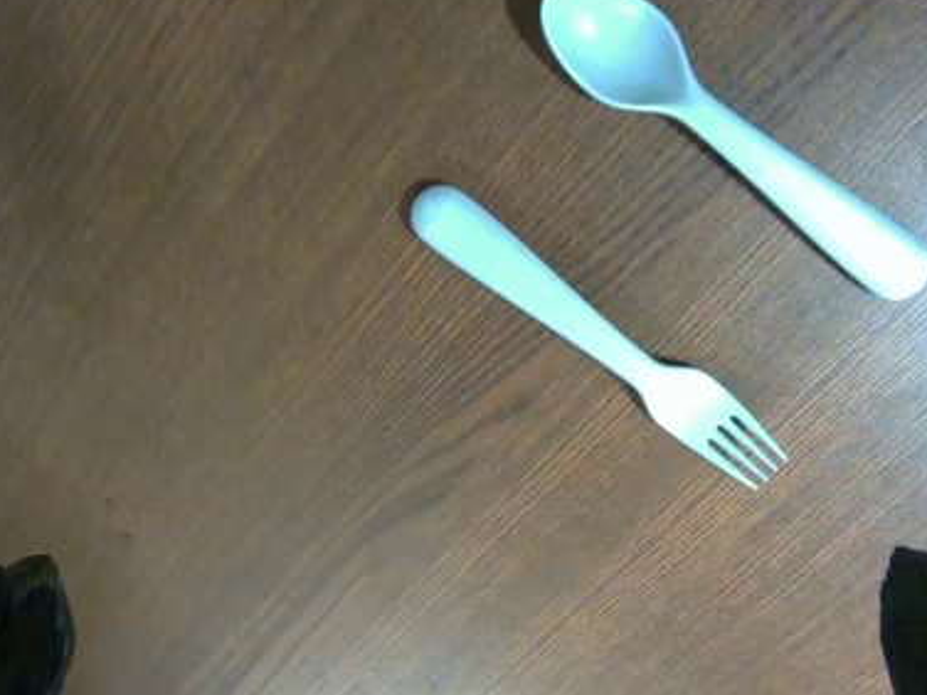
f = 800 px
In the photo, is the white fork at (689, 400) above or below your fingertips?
above
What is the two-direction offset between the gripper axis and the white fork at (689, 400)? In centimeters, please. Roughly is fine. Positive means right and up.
8, -8
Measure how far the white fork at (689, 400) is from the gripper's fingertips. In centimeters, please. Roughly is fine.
22
